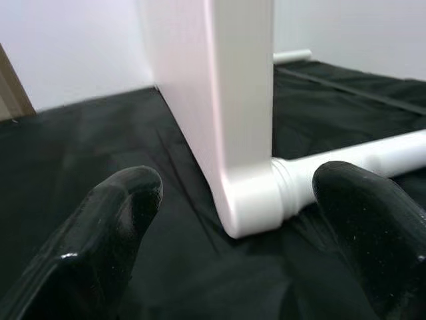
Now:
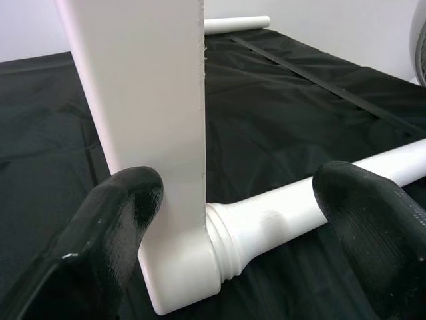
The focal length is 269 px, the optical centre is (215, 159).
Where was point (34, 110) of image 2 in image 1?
[122, 125]
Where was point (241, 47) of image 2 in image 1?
[287, 74]
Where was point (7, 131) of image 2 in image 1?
[105, 139]
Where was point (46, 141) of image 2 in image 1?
[134, 143]
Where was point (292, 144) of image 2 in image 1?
[339, 135]
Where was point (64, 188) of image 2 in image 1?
[152, 169]
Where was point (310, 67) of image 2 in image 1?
[352, 83]
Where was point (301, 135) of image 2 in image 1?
[346, 129]
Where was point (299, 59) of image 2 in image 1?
[341, 78]
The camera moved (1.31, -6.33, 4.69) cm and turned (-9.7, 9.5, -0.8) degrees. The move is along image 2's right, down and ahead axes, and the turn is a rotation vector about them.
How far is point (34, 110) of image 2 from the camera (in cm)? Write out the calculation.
Same point in image 1: (122, 125)
Lens distortion: small
Without the rotation = (122, 125) rotated by (9.7, -9.5, 0.8) degrees = (64, 71)
Parallax in y = 71 − 110 = -39 px
Pixels from centre = 71 − 159 = -88 px
Depth = (focal length × move down − pixels from centre × move ahead) / parallax = (269 × (-6.33) − (-88) × 4.69) / (-39) = (-1702.77 − (-412.72)) / (-39) = -1290.05 / (-39) = 33.1 cm
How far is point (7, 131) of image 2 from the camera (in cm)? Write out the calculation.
Same point in image 1: (105, 139)
Lens distortion: small
Without the rotation = (105, 139) rotated by (9.7, -9.5, 0.8) degrees = (45, 86)
Parallax in y = 86 − 131 = -45 px
Pixels from centre = 86 − 159 = -73 px
Depth = (focal length × move down − pixels from centre × move ahead) / parallax = (269 × (-6.33) − (-73) × 4.69) / (-45) = (-1702.77 − (-342.37)) / (-45) = -1360.4 / (-45) = 30.2 cm
